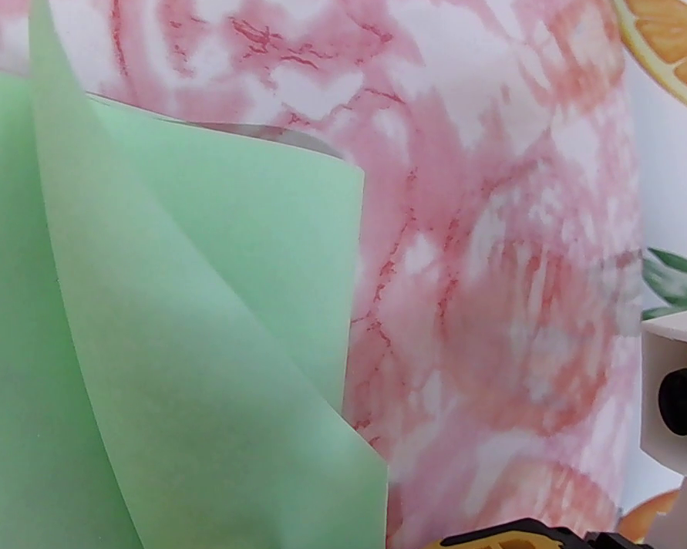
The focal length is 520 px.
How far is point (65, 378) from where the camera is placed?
0.07 m

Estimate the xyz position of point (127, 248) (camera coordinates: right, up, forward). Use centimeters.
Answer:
(-3.0, 0.4, 6.8)

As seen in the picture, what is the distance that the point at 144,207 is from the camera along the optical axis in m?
0.07

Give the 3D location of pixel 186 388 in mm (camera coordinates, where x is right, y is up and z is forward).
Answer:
(-24, -17, 76)

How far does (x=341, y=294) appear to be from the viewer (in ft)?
0.39

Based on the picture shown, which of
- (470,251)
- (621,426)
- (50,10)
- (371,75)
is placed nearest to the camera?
(50,10)

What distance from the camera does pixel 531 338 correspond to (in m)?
0.22

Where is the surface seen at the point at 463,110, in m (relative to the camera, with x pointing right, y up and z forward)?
(0.040, 0.055, 0.165)

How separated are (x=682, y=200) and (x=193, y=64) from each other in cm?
59.9

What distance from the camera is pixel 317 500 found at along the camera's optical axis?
0.275ft

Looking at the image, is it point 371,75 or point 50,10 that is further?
point 371,75

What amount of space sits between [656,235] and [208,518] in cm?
61.0

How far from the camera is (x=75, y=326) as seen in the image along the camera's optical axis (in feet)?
0.22

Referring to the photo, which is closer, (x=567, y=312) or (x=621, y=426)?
(x=567, y=312)

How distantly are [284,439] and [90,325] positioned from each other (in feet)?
0.12

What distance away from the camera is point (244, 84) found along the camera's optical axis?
0.10 m

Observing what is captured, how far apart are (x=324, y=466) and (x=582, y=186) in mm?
263

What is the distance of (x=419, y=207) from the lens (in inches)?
5.69

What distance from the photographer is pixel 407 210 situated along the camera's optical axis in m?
0.14

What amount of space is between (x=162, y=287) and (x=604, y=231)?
0.34m

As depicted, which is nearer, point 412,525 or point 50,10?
point 50,10

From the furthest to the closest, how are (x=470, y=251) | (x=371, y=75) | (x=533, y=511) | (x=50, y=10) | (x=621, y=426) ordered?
1. (x=621, y=426)
2. (x=533, y=511)
3. (x=470, y=251)
4. (x=371, y=75)
5. (x=50, y=10)
